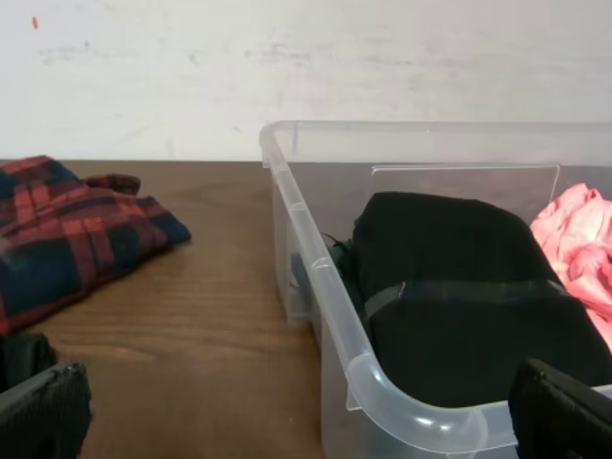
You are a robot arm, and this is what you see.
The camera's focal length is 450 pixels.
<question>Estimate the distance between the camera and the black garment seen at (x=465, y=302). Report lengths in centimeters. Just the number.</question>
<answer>25.6</answer>
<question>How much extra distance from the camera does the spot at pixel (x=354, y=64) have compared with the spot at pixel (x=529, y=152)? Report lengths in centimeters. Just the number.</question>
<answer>16.6</answer>
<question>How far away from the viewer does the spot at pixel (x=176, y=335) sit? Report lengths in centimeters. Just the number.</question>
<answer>33.6</answer>
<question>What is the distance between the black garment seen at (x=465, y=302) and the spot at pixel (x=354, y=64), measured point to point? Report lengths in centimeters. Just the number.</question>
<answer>39.7</answer>
